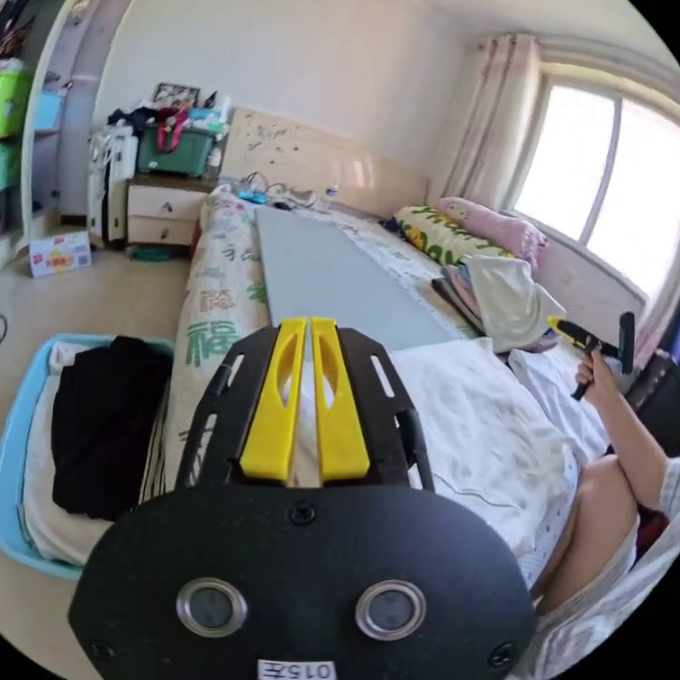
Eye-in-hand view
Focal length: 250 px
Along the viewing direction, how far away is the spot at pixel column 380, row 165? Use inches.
The spot at pixel column 380, row 165 lies at roughly 80.6 inches from the camera.
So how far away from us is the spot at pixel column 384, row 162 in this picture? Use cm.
Relative to the camera, the spot at pixel column 384, row 162 sits at a depth of 204.5 centimeters.
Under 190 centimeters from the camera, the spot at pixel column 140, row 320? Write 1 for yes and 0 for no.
1
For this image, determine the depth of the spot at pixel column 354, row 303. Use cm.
From the viewpoint of this photo, the spot at pixel column 354, row 303 is 60.1 centimeters away.
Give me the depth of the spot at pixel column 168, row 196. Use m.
Seen from the camera, the spot at pixel column 168, row 196 lies at a depth of 1.092 meters.
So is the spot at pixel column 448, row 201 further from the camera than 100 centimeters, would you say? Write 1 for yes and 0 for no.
1
